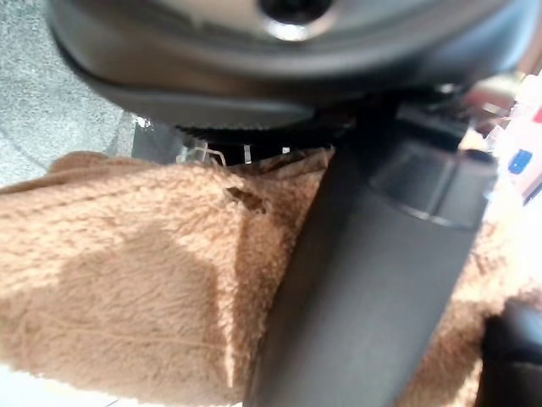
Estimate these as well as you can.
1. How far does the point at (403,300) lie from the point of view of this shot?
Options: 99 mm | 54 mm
54 mm
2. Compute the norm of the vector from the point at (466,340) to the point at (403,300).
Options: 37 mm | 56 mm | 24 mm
37 mm
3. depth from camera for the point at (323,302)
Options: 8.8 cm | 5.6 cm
5.6 cm
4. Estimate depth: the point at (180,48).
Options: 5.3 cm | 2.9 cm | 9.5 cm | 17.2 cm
5.3 cm
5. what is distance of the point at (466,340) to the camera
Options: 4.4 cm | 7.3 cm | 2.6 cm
7.3 cm
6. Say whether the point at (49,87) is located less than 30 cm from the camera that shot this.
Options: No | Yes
No
